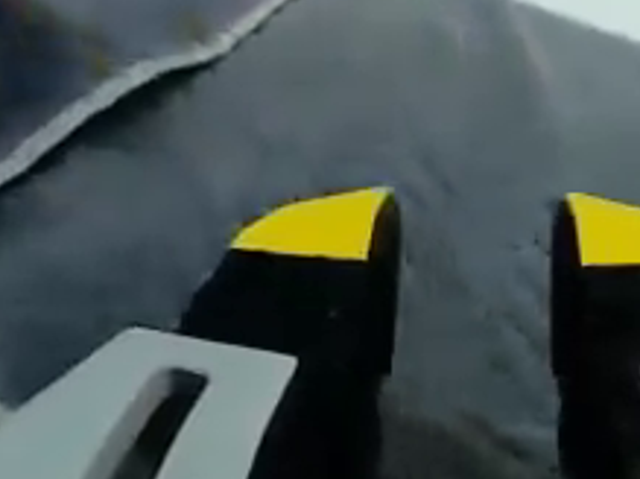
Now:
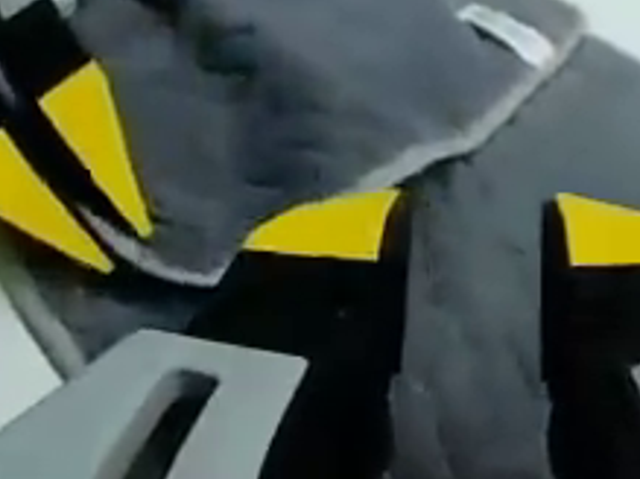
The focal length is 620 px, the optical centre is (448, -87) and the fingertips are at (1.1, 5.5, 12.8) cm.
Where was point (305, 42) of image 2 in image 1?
out of view
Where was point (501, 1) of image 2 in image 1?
out of view
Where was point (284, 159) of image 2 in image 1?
[31, 84]
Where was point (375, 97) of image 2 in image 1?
[116, 24]
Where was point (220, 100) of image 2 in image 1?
out of view
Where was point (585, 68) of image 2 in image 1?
out of view
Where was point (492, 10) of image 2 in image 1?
out of view
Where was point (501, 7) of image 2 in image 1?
out of view
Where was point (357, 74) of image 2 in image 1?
[103, 6]
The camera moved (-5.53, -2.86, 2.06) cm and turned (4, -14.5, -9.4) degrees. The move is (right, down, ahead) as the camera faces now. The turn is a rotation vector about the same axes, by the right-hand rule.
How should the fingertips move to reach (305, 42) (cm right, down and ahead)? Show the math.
Same point in image 1: out of view, so can't triangulate
Depth ~ 25.5 cm
Right of the camera ~ -6.1 cm
Down from the camera ~ 5.5 cm
Offset = (right, down, depth) - fingertips = (-6.1, 5.5, 25.5) - (1.1, 5.5, 12.8) = (-7.2, 0.0, 12.7) cm
Between the fingers? no
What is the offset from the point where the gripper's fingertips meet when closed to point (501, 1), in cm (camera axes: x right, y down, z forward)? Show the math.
Same point in image 1: out of view, so can't triangulate
Depth ~ 36.4 cm
Right of the camera = (x - centre x) * depth / focal length = (501 - 448) * 36.4 / 620 = 3.1 cm
Down from the camera = (y - centre y) * depth / focal length = (1 - (-87)) * 36.4 / 620 = 5.2 cm
Offset = (right, down, depth) - fingertips = (3.1, 5.2, 36.4) - (1.1, 5.5, 12.8) = (2.0, -0.3, 23.6) cm
Between the fingers? no
